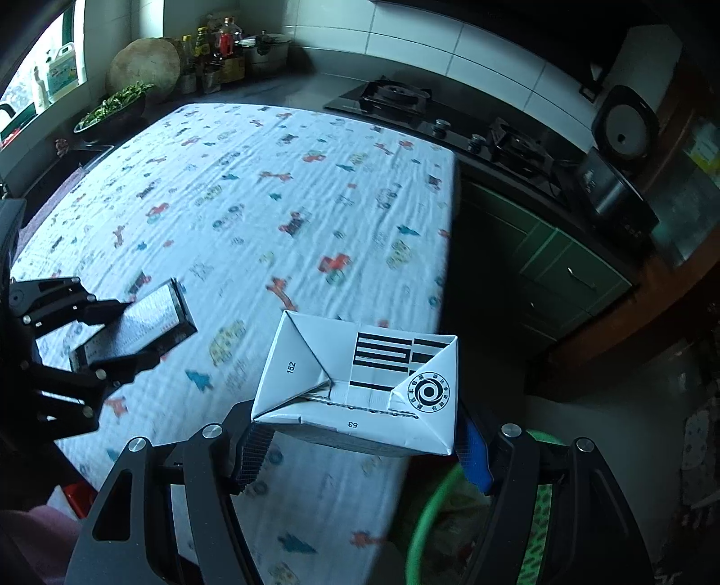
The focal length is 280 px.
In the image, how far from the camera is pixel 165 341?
0.151 meters

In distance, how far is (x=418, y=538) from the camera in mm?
187

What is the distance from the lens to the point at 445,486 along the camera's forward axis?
218 millimetres

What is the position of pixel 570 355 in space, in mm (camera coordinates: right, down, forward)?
(852, 198, 863)

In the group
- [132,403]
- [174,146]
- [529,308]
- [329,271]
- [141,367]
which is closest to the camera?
[141,367]

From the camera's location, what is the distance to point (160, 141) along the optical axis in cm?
42.1

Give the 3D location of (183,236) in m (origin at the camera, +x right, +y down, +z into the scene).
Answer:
(-0.224, -0.090, 0.297)

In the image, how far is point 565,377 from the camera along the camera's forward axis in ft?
2.962

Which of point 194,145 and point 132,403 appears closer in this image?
point 132,403

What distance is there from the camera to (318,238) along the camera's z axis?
32.7cm

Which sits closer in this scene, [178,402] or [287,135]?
[178,402]

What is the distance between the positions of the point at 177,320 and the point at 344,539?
21.4 cm

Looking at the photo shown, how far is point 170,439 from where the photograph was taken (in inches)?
7.25

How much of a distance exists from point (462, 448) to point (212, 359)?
229mm

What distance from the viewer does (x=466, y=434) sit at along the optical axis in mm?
81

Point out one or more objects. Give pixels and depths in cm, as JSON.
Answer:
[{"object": "gas hob", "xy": [396, 96], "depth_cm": 65.9}]

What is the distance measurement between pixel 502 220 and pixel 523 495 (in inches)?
29.06

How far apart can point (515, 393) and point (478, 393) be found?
0.219 metres
